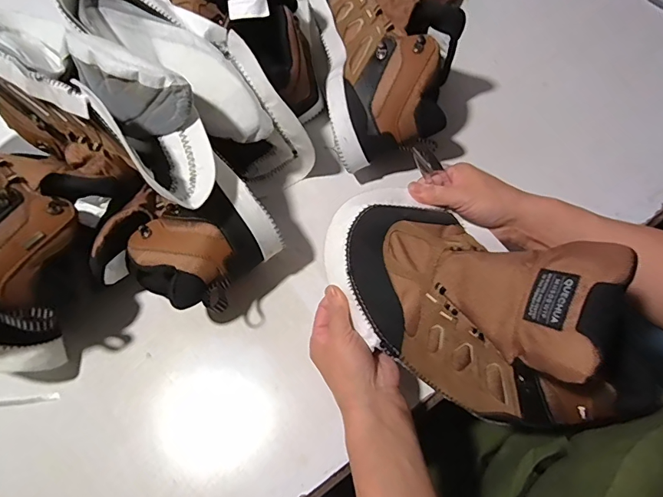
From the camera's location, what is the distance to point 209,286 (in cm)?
39.9

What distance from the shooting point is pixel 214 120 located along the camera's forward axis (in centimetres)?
44.4

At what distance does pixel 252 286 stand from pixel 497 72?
436mm

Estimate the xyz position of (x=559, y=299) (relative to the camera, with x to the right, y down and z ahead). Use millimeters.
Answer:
(156, 35, 288)

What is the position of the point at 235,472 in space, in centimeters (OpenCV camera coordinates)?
(-8.7, 20.6, 40.3)

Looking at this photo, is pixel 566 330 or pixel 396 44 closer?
pixel 566 330

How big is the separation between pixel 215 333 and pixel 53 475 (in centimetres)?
18.8

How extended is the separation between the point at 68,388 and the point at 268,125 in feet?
1.08

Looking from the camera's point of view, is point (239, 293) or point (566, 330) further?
point (239, 293)

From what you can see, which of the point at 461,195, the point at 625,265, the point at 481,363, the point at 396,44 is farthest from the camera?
the point at 396,44

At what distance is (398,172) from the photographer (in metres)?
0.52

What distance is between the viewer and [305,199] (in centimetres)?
51.7

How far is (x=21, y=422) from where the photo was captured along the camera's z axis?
43.3 centimetres

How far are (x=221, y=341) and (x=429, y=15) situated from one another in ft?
1.33

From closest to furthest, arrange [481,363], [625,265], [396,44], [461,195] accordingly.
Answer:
[625,265] < [481,363] < [461,195] < [396,44]

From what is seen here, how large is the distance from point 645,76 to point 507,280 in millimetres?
457

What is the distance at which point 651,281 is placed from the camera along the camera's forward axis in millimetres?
360

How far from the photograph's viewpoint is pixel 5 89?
0.42m

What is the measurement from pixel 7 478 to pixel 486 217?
50.9 cm

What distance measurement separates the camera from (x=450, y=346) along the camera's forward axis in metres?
0.37

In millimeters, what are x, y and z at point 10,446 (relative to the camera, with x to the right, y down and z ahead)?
(-304, 188, 425)

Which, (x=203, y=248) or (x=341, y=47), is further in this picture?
(x=341, y=47)

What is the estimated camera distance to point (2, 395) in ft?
1.45
